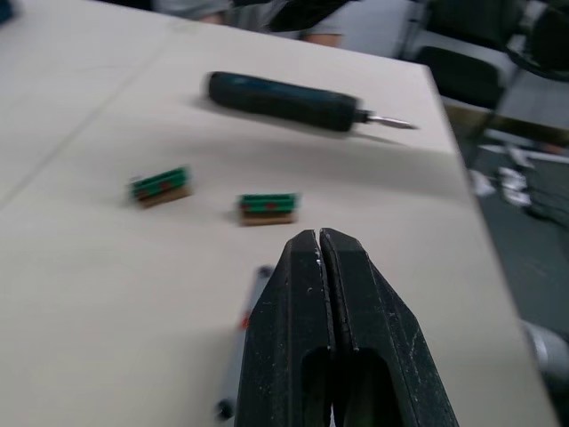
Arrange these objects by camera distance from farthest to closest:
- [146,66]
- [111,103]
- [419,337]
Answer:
[146,66]
[111,103]
[419,337]

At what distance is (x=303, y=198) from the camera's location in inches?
11.85

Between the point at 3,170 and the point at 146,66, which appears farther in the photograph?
the point at 146,66

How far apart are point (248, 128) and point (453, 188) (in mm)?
218

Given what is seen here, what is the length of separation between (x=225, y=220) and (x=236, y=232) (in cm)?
1.5

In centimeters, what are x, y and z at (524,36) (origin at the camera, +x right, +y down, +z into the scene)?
(19.4, -14.4, 28.2)

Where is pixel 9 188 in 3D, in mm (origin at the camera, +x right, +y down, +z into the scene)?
(-216, -19, 269)

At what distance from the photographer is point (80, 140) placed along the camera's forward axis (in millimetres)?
319

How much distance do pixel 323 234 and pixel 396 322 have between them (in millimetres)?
30

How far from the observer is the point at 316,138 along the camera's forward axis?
1.237ft

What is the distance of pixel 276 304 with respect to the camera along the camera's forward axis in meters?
0.07

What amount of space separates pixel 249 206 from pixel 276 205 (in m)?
0.02

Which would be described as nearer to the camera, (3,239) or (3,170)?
(3,239)

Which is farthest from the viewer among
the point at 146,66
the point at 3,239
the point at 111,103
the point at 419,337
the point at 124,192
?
the point at 146,66

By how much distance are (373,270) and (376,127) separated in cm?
36.3

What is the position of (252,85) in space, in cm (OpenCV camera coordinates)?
(-3.6, -13.7, 37.8)

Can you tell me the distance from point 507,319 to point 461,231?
0.275 feet

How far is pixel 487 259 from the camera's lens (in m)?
0.28

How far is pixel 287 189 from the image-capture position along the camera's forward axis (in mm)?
307

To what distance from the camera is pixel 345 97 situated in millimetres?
375

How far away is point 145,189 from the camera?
0.872ft

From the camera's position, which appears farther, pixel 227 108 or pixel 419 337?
pixel 227 108

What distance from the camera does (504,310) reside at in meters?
0.25
